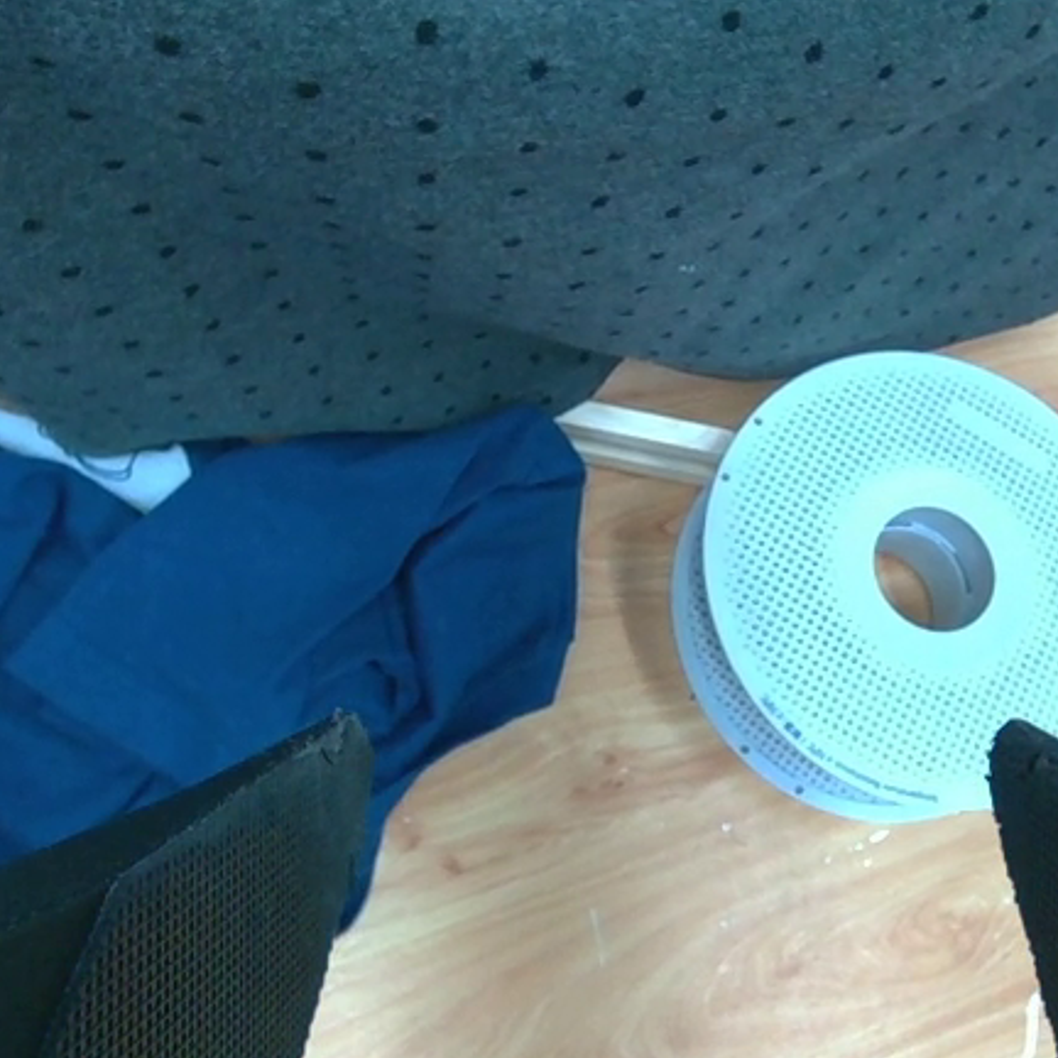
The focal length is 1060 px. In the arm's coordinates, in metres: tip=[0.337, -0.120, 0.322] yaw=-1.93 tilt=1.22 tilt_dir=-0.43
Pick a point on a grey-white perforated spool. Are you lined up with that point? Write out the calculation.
Grey-white perforated spool: pixel (900, 442)
Going straight down, the gripper lands at: (532, 872)
Error right in the image ≈ 0.141 m
Error up in the image ≈ 0.178 m
Image right, in the arm's axes = (cos(yaw), sin(yaw)) = (cos(-1.93), sin(-1.93)) = (-0.352, -0.936)
Image up, in the arm's axes = (-sin(yaw), cos(yaw)) = (0.936, -0.352)
Move = error right × image right + error up × image up = 0.141 × (-0.352, -0.936) + 0.178 × (0.936, -0.352) = (0.117, -0.195) m
Target = tip + move = (0.337, -0.120) + (0.117, -0.195) = (0.454, -0.315) m
Distance to move = √(0.117² + (-0.195)²) = 0.227 m
Lined up (within 0.02 m)? 0.227 ≥ 0.02, so no
